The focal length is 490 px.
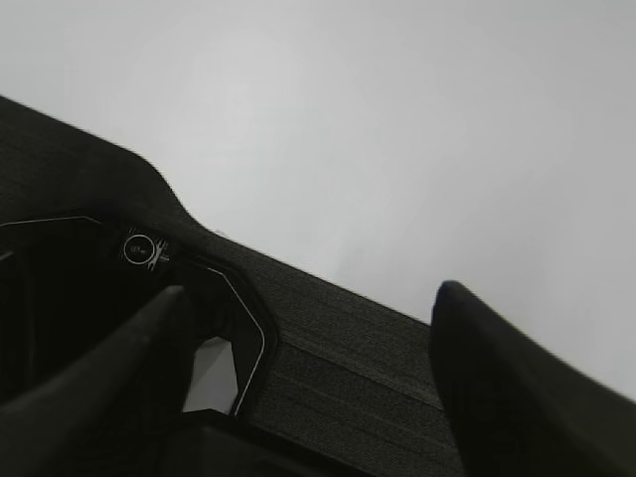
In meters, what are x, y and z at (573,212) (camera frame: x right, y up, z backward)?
(0.141, 0.004, -0.274)

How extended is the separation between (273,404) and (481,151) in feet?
2.634

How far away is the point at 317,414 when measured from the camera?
0.951 metres

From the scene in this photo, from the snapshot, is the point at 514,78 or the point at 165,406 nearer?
the point at 165,406

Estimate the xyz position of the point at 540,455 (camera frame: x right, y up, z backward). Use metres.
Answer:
(0.031, -0.034, -0.070)

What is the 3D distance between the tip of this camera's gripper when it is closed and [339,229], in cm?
15.1

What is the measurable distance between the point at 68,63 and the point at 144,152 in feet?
0.214

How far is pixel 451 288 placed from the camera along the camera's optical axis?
0.114 m

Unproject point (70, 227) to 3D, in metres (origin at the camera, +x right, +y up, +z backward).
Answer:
(-0.432, -0.012, -0.849)

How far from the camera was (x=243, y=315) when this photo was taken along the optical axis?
33.62 inches

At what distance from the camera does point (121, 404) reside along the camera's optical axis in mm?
80

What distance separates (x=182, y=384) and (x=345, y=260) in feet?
0.546

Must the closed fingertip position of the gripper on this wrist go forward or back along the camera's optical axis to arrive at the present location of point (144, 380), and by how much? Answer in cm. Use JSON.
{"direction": "back", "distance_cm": 3.1}

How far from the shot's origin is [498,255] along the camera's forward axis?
0.272m

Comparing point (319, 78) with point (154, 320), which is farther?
point (319, 78)

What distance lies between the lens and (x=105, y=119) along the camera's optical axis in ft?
0.889

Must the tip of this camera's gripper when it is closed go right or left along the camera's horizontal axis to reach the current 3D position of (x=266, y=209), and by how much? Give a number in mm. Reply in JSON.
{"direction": "left", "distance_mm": 28}

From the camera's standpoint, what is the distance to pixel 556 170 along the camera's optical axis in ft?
0.902

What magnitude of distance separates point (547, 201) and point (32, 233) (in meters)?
0.839

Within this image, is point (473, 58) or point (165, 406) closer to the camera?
point (165, 406)

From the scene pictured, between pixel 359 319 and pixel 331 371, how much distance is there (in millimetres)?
114

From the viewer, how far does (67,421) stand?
68 mm

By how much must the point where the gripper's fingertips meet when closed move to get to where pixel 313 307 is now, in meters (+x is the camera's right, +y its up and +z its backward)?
(-0.012, -0.147, -0.838)

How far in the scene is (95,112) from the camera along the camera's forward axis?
27.1cm

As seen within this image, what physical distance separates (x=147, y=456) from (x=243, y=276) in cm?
87.2
